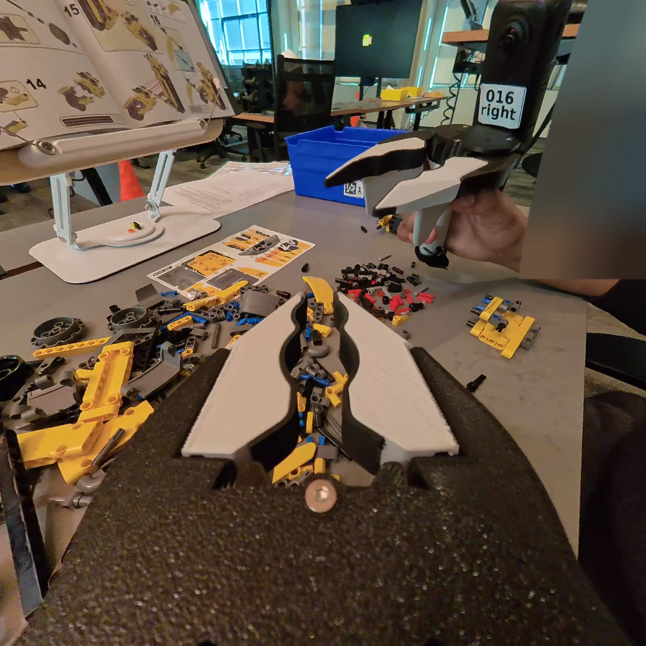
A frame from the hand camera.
Operator: Is the spot at column 62, row 195 set back farther from the camera than the spot at column 15, row 45? True or false?
Robot: True
Operator: How far off is the spot at column 259, row 295 from whoever took this picture?
Robot: 0.280 m
Operator: depth from camera for the spot at column 381, row 57
Robot: 4.807 m
Operator: Depth comparison between the spot at column 52, row 315 and the spot at column 423, row 367: which is farther?
Robot: The spot at column 52, row 315
Operator: Estimate depth: the spot at column 85, row 20.
Robot: 0.263 m
Operator: how far apart the spot at column 85, row 20 and the spot at column 423, row 367
Robot: 0.442 m
